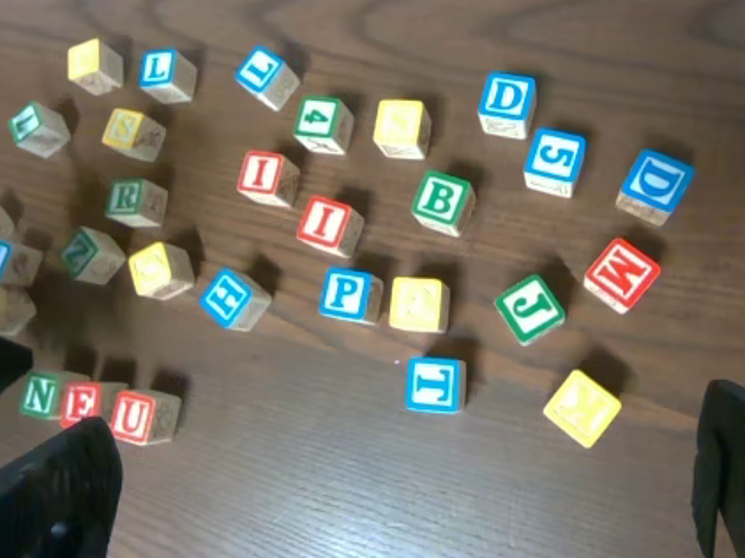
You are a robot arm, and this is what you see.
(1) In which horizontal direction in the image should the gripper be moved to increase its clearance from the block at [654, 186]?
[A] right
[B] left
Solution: [B] left
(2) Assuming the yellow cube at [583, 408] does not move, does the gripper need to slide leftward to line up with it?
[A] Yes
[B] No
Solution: [B] No
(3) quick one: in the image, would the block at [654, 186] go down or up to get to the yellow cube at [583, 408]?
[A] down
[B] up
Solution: [A] down
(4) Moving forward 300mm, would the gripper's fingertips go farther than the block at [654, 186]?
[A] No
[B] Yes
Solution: [B] Yes
